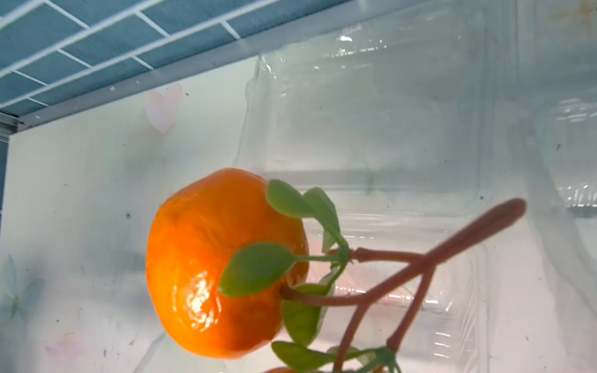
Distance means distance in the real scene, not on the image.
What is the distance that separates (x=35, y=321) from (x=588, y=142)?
0.546m

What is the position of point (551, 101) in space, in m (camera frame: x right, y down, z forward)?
(0.147, -0.045, 0.188)

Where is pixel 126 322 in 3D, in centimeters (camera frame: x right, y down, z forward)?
(-17.1, 12.7, 30.1)

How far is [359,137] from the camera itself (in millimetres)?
234

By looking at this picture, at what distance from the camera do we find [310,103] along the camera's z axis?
25.9cm

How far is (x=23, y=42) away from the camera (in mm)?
353

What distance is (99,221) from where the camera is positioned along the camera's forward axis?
34.7 centimetres

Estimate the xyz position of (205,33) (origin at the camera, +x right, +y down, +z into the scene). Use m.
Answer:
(-0.090, -0.136, 0.323)

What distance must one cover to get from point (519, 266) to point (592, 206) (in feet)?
0.151

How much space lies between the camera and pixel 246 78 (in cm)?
29.4

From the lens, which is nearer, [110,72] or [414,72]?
[414,72]

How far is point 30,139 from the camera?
446 millimetres

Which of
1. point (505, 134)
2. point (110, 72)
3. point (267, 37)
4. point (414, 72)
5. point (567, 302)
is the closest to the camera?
point (567, 302)

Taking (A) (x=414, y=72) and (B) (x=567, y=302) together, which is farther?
(A) (x=414, y=72)

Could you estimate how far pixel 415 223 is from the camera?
8.07 inches

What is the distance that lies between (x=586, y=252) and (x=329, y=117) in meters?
0.175

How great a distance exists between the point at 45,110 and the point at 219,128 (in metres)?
0.314

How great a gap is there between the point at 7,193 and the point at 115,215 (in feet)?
0.800

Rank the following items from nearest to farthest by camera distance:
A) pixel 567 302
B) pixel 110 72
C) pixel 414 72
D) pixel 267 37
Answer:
pixel 567 302 < pixel 414 72 < pixel 267 37 < pixel 110 72

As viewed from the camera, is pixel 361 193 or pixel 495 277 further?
pixel 361 193

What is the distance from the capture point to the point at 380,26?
246 millimetres

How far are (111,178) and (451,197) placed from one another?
34.0 centimetres

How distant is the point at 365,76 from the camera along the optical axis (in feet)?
0.797
